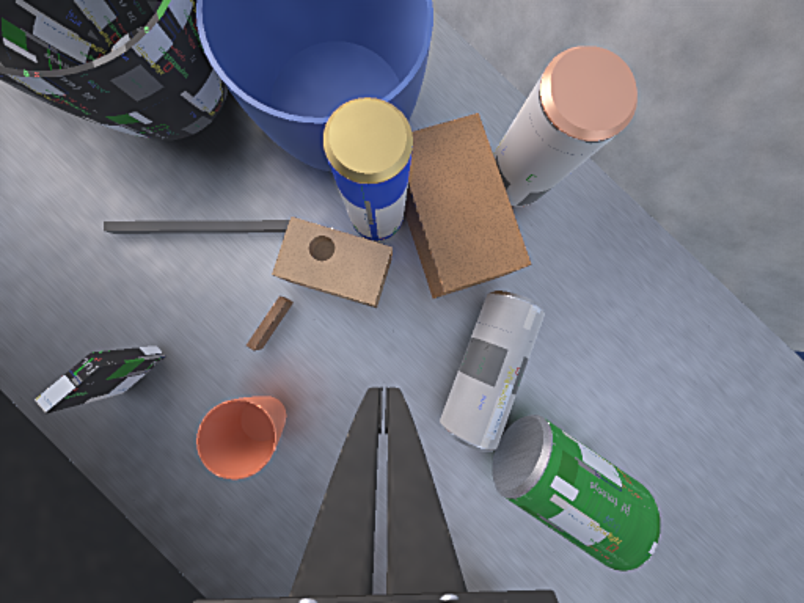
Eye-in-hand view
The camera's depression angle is 85°.
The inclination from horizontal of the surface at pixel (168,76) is 82°.
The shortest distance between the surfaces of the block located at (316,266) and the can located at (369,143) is 1.1 cm.
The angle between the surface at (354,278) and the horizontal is 0°.
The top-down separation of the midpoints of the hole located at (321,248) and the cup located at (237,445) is 16.4 cm.
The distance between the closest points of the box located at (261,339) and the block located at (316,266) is 1.5 cm.
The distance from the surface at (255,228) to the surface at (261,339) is 10.8 cm.
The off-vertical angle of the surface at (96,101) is 7°.
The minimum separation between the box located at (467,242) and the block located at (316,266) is 2.6 cm.
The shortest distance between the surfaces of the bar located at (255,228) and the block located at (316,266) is 0.8 cm.
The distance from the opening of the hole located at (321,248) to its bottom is 1.6 cm.
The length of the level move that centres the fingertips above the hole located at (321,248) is 11.2 cm.
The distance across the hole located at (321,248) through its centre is 2.2 cm.
